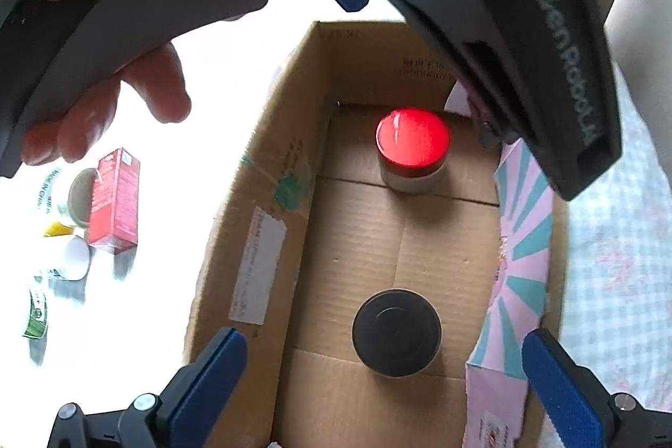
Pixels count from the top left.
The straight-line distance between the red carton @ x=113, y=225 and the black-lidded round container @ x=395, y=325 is 266 millimeters.
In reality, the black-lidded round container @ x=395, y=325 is 52 millimeters wide.
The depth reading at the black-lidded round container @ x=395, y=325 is 184 millimeters.
